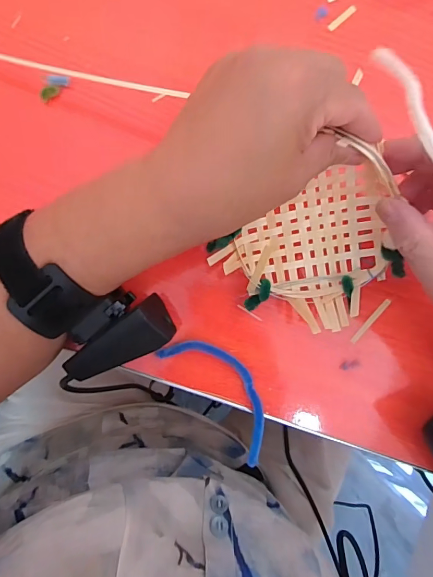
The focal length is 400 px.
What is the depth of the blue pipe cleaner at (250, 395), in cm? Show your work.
Edges: (160, 349), (257, 464)
True size ≈ 10.6 cm
Size in the image = sqrt((257 - 160)^2 + (464 - 349)^2) = 150 px
Distance = focal length * true size / size in the image = 400 * 10.6 / 150 = 28.3 cm
